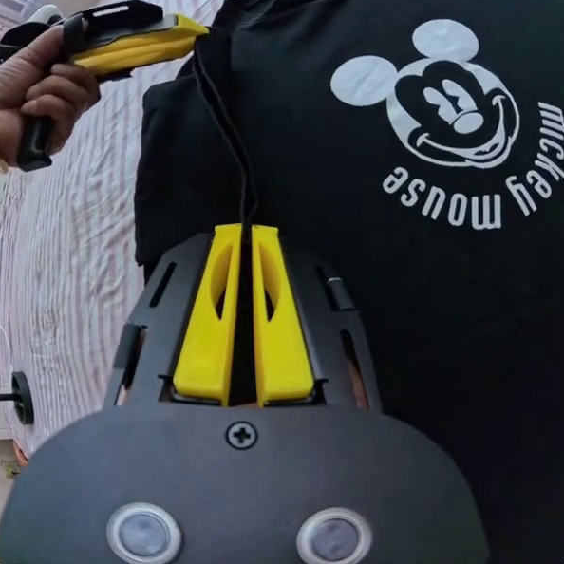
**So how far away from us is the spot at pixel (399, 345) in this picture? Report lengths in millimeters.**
142 mm

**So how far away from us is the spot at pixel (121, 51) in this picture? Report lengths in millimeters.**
132 mm

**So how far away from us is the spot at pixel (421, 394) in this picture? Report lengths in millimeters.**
136 mm

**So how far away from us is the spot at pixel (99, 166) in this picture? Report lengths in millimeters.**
331 mm

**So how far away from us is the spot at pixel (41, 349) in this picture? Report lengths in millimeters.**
437 mm

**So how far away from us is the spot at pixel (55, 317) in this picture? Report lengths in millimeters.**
386 mm

